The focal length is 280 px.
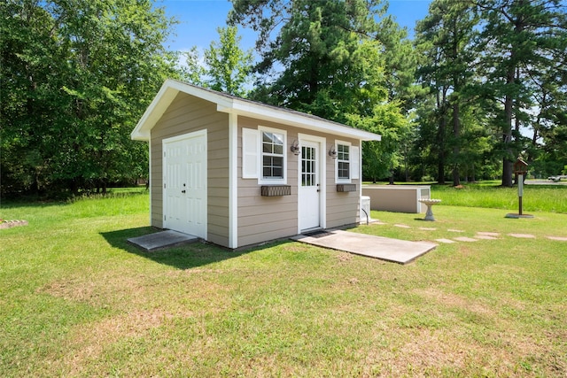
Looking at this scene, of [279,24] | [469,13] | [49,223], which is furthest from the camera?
[469,13]

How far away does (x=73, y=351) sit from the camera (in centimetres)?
195

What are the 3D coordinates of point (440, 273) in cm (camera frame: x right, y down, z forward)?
(196, 105, 346)

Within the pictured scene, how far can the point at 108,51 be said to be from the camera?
13.4m

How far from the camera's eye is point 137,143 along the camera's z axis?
14516 mm

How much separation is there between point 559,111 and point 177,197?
23.5m

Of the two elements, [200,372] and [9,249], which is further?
[9,249]

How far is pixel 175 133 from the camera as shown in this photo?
5.79 meters

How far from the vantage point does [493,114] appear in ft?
63.4

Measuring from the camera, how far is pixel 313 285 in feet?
10.1

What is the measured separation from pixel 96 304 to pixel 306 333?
6.71 feet

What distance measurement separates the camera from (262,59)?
589 inches

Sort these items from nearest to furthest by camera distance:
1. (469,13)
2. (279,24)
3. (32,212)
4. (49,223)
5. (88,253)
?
1. (88,253)
2. (49,223)
3. (32,212)
4. (279,24)
5. (469,13)

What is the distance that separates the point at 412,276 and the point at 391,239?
6.08 ft

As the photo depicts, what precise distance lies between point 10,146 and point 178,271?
14.3m

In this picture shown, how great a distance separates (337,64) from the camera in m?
12.3

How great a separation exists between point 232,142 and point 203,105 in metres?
1.16

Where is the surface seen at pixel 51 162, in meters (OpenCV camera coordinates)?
(-10.56, -1.21, 12.70)

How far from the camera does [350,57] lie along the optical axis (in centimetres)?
1191

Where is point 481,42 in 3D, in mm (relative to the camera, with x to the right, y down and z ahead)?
(12986, -9645, 18266)

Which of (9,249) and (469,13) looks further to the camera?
(469,13)

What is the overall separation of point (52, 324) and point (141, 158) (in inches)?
556

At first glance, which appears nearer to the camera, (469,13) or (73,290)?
(73,290)
